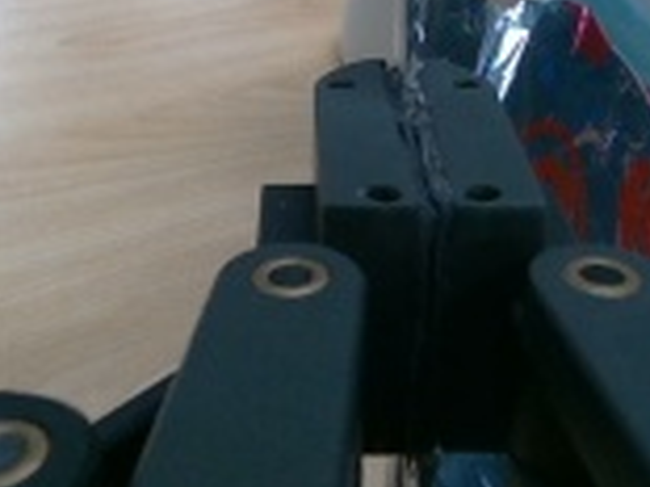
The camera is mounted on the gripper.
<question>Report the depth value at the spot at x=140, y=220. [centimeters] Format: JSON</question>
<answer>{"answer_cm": 31.5}</answer>
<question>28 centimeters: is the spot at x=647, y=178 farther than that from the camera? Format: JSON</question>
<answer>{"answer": false}</answer>
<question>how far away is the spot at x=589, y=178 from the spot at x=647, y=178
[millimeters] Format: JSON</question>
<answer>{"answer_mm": 10}</answer>
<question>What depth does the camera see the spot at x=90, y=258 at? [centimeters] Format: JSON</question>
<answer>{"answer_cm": 29.8}</answer>
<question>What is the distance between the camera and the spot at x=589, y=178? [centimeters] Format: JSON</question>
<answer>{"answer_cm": 13.4}</answer>
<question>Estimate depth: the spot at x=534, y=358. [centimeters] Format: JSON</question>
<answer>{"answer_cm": 7.8}</answer>
